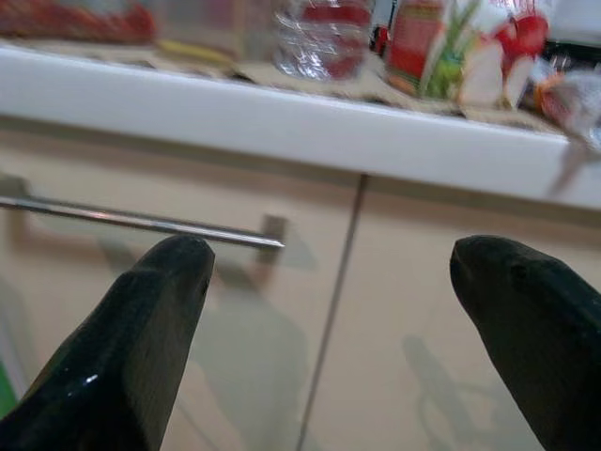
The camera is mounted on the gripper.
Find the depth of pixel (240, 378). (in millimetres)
344 millimetres.
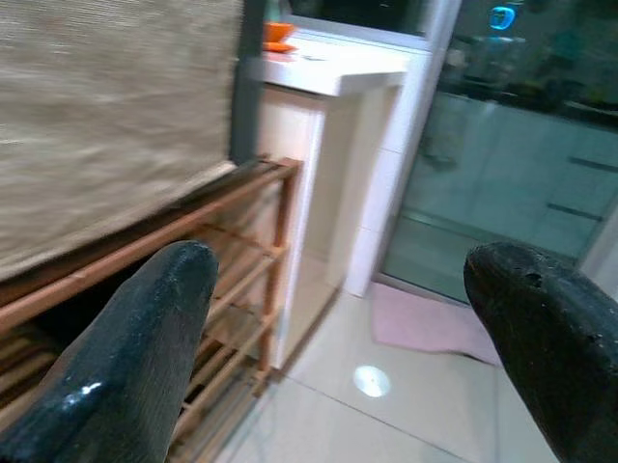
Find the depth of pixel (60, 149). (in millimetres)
298 millimetres.
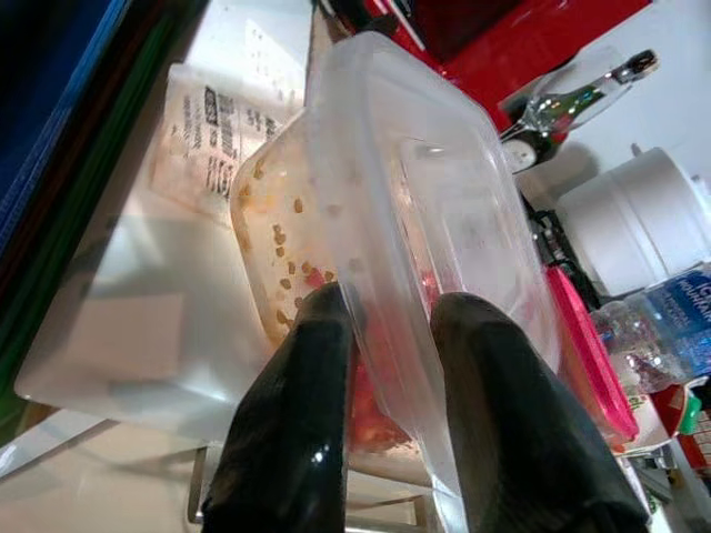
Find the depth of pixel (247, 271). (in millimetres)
159 millimetres.
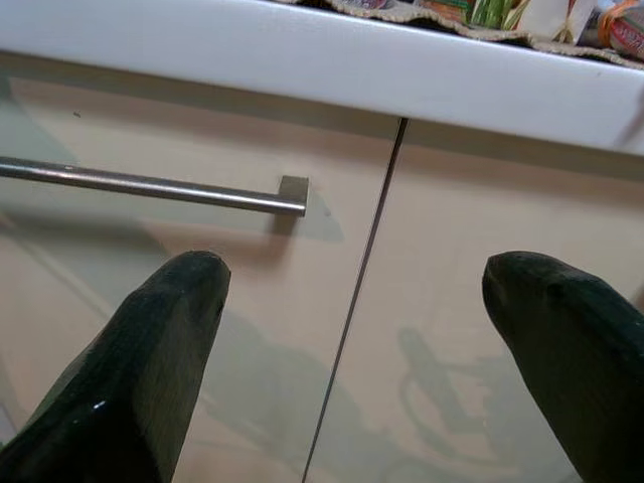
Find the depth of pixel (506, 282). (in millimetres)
93 millimetres.
